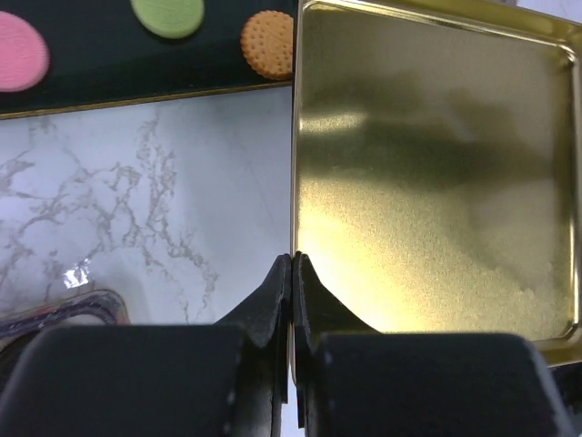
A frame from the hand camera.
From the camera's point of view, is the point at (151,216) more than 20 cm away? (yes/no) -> Yes
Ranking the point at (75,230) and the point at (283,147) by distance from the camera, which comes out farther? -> the point at (283,147)
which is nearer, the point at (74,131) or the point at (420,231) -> The point at (420,231), by the look of it.
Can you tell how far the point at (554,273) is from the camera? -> Roughly 19.4 cm.
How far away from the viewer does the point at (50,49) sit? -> 21.4 cm or so.
